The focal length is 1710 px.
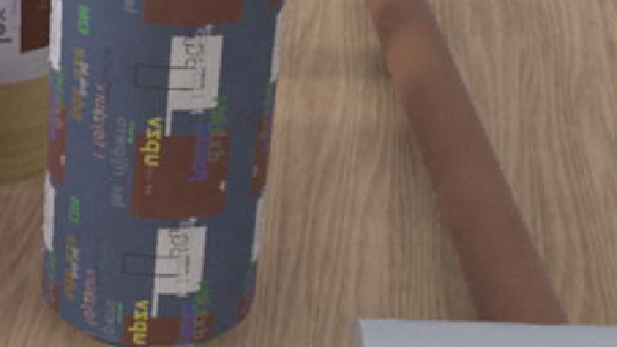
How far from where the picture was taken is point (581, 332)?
50.4cm

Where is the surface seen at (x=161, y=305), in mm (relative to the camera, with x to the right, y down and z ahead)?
(-43, 39, 501)

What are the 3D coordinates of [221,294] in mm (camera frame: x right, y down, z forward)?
(-26, 36, 509)

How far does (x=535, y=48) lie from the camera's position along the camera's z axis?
0.740 meters

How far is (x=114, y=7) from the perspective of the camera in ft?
1.500

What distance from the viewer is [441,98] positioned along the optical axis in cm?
63.1

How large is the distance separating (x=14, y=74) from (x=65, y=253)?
94 mm

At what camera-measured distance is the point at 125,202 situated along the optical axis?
1.590 feet

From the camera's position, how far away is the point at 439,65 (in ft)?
2.148

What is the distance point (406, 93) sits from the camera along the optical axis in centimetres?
65.2

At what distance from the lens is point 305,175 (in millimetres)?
621
